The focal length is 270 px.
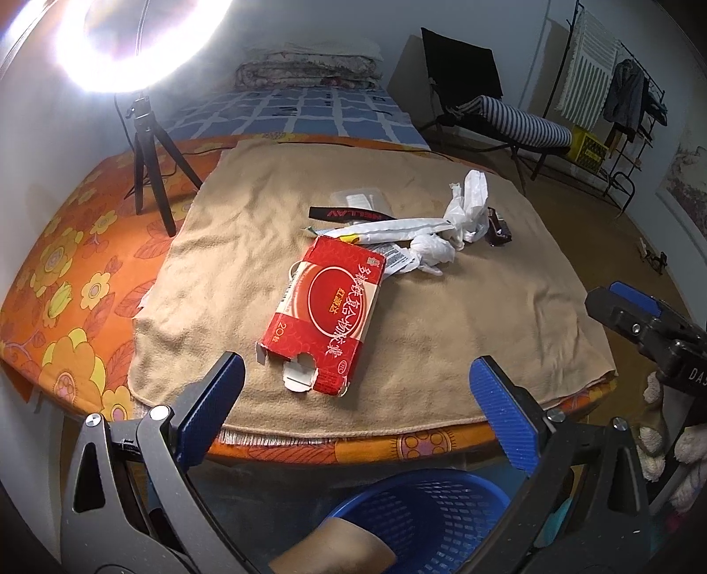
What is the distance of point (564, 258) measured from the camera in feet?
1.349

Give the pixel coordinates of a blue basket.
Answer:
[424,517]

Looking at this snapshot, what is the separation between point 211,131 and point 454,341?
822 millimetres

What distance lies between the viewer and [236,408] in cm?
20.5

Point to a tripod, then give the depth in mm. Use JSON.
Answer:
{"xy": [150, 133], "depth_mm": 253}

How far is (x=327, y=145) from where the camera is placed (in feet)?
1.729

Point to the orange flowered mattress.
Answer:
(66, 247)

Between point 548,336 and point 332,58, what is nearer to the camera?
point 548,336

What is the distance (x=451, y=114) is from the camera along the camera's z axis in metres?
0.972

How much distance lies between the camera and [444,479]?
0.229 meters

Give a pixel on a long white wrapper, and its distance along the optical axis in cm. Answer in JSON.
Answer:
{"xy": [398, 230], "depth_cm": 34.1}

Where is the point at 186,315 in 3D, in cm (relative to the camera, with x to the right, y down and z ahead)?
(-17.6, 3.9, 24.6)

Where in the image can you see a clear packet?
(360, 197)

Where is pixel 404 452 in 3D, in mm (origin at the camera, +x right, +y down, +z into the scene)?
(45, 155, 204)

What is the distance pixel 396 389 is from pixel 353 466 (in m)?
0.082

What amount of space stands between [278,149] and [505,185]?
52.6cm

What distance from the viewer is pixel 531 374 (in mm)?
257

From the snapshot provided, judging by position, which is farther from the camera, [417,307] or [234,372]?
[417,307]

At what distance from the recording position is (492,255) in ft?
1.223

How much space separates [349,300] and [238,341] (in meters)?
0.114

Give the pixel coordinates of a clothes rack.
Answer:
[619, 102]

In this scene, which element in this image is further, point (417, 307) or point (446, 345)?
point (417, 307)

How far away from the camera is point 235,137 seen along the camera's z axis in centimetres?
56.1
